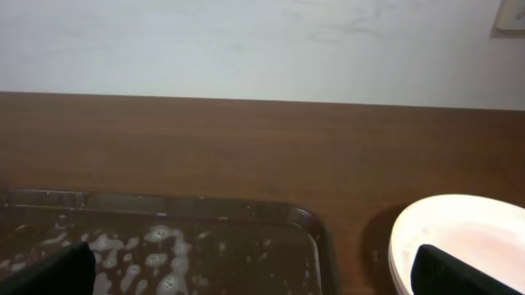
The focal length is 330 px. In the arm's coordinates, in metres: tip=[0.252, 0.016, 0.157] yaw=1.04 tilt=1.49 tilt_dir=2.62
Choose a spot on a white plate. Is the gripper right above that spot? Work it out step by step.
White plate: at (513, 243)
Going straight down, the gripper lands: below the image
Error right in the image ~ 0.246 m
Error up in the image ~ 0.161 m
Image right, in the arm's axes = (cos(yaw), sin(yaw)) = (cos(1.04), sin(1.04)) = (0.506, 0.862)
Image up, in the arm's axes = (-sin(yaw), cos(yaw)) = (-0.862, 0.506)
Move = error right * image right + error up * image up = 0.246 * (0.506, 0.862) + 0.161 * (-0.862, 0.506) = (-0.014, 0.294) m
Target = tip + move = (0.252, 0.016) + (-0.014, 0.294) = (0.238, 0.310) m
Distance to move = sqrt((-0.014)**2 + 0.294**2) = 0.294 m
Lined up (within 0.02 m)? 0.294 >= 0.02, so no
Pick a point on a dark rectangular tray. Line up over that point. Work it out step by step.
Dark rectangular tray: at (230, 257)
Going straight down, the gripper lands: below the image
Error right in the image ~ -0.021 m
Error up in the image ~ 0.146 m
Image right, in the arm's axes = (cos(yaw), sin(yaw)) = (cos(1.04), sin(1.04)) = (0.506, 0.862)
Image up, in the arm's axes = (-sin(yaw), cos(yaw)) = (-0.862, 0.506)
Move = error right * image right + error up * image up = -0.021 * (0.506, 0.862) + 0.146 * (-0.862, 0.506) = (-0.136, 0.056) m
Target = tip + move = (0.252, 0.016) + (-0.136, 0.056) = (0.116, 0.072) m
Distance to move = sqrt((-0.136)**2 + 0.056**2) = 0.147 m
Lined up before the move (within 0.02 m)? 0.147 >= 0.02, so no
